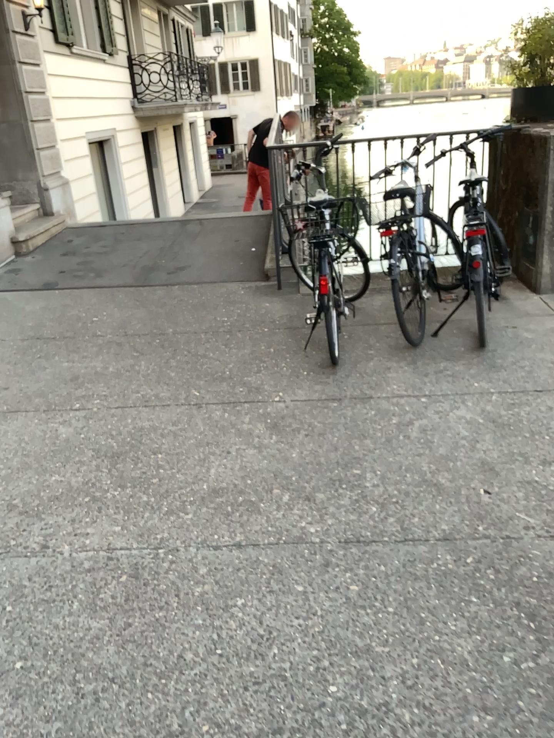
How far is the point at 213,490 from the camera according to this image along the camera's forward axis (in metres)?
2.48

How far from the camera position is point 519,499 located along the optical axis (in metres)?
2.31

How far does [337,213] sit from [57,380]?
73.9 inches

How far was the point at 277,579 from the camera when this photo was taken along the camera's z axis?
200 cm

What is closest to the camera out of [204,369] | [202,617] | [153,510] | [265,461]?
[202,617]

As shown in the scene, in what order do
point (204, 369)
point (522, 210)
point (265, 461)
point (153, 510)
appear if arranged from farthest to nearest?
point (522, 210), point (204, 369), point (265, 461), point (153, 510)

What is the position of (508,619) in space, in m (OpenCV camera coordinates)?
(0.66, 0.73, 1.79)

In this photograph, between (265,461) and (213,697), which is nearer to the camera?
(213,697)

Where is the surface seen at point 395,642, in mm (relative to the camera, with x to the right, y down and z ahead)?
(329, 776, 1741)

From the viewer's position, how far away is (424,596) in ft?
6.21

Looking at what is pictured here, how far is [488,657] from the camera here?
1.68 meters

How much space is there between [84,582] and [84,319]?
288cm

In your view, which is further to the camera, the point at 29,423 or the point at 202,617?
the point at 29,423

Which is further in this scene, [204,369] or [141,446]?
[204,369]

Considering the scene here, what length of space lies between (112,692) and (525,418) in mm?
2104

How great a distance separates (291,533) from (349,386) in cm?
122

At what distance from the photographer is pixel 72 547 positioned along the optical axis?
2.20m

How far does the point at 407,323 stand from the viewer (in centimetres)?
410

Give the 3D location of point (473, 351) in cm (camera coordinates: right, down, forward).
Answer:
(115, -9, 365)

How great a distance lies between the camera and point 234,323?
4.37m

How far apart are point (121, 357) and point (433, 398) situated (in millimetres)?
1919

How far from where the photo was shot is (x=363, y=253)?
373 cm

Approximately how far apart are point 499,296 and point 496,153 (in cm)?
115
